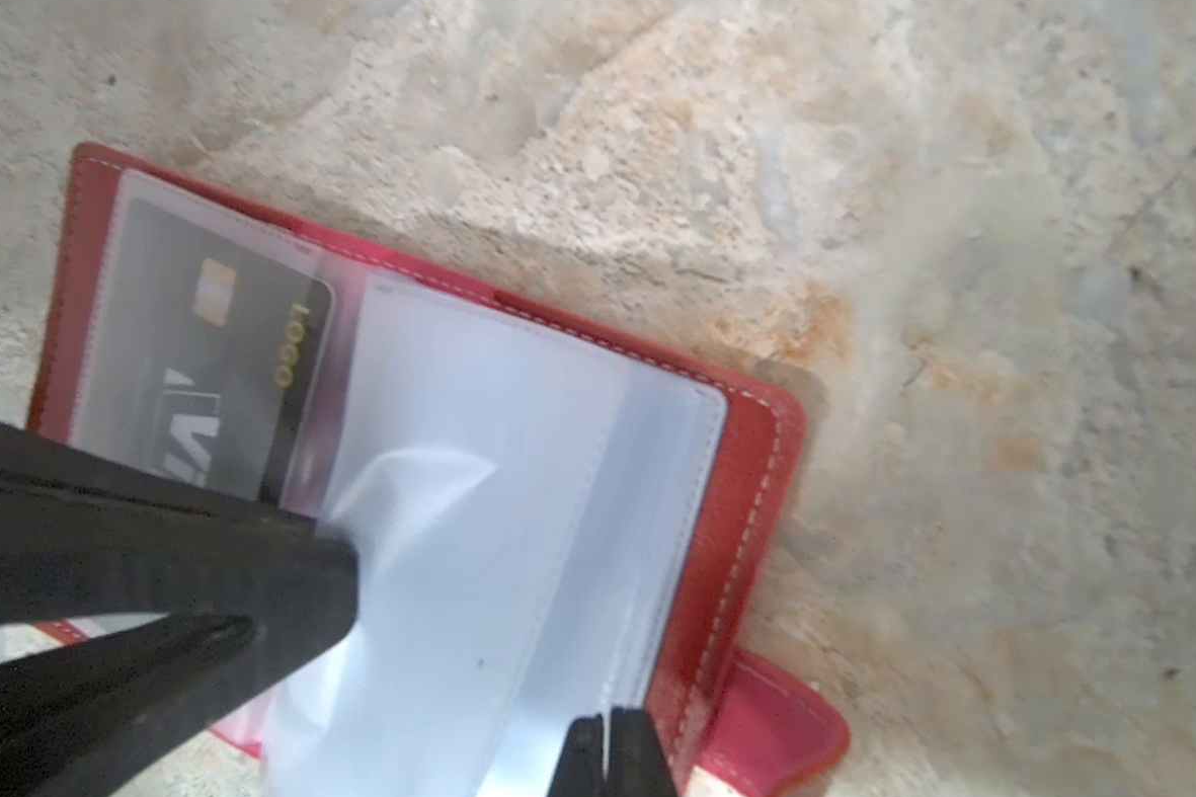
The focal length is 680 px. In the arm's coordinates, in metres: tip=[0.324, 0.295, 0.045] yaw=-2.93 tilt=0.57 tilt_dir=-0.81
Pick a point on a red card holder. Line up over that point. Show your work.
Red card holder: at (738, 719)
Spot straight below the gripper: (643, 680)
Offset right in the image ≈ 0.016 m
Offset up in the image ≈ -0.007 m
Image right, in the arm's axes = (cos(yaw), sin(yaw)) = (cos(-2.93), sin(-2.93)) = (-0.978, -0.210)
Image up, in the arm's axes = (-sin(yaw), cos(yaw)) = (0.210, -0.978)
Move = offset right × image right + offset up × image up = 0.016 × (-0.978, -0.210) + (-0.007) × (0.210, -0.978) = (-0.017, 0.003) m
New position = tip + move = (0.324, 0.295) + (-0.017, 0.003) = (0.307, 0.298) m
Length of the move = √((-0.017)² + 0.003²) = 0.017 m
Lined up already (within 0.02 m)? 0.017 < 0.02, so yes
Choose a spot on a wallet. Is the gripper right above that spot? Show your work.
Wallet: at (550, 475)
Spot straight below the gripper: (643, 680)
Offset right in the image ≈ -0.017 m
Offset up in the image ≈ 0.032 m
Image right, in the arm's axes = (cos(yaw), sin(yaw)) = (cos(-2.93), sin(-2.93)) = (-0.978, -0.210)
Image up, in the arm's axes = (-sin(yaw), cos(yaw)) = (0.210, -0.978)
Move = offset right × image right + offset up × image up = -0.017 × (-0.978, -0.210) + 0.032 × (0.210, -0.978) = (0.023, -0.028) m
New position = tip + move = (0.324, 0.295) + (0.023, -0.028) = (0.347, 0.267) m
Length of the move = √(0.023² + (-0.028)²) = 0.036 m
Lined up (within 0.02 m)? 0.036 ≥ 0.02, so no
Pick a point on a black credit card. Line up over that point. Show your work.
Black credit card: at (212, 319)
Spot straight below the gripper: (643, 680)
Offset right in the image ≈ -0.094 m
Offset up in the image ≈ 0.059 m
Image right, in the arm's axes = (cos(yaw), sin(yaw)) = (cos(-2.93), sin(-2.93)) = (-0.978, -0.210)
Image up, in the arm's axes = (-sin(yaw), cos(yaw)) = (0.210, -0.978)
Move = offset right × image right + offset up × image up = -0.094 × (-0.978, -0.210) + 0.059 × (0.210, -0.978) = (0.104, -0.038) m
New position = tip + move = (0.324, 0.295) + (0.104, -0.038) = (0.428, 0.257) m
Length of the move = √(0.104² + (-0.038)²) = 0.111 m
Lined up already (within 0.02 m)? 0.111 ≥ 0.02, so no
